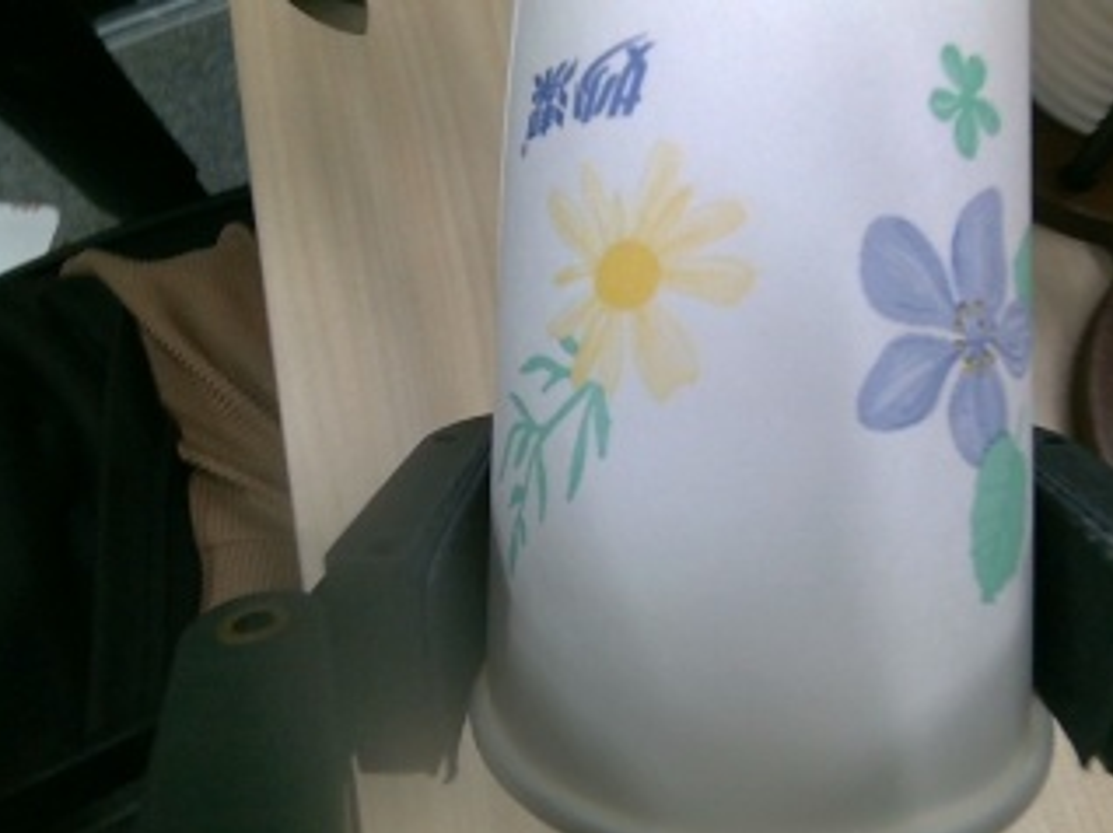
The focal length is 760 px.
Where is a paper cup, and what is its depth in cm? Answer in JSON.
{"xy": [757, 680], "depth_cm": 5.3}
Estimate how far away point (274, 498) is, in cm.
26.8
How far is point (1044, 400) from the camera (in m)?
0.18
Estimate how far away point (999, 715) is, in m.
0.06
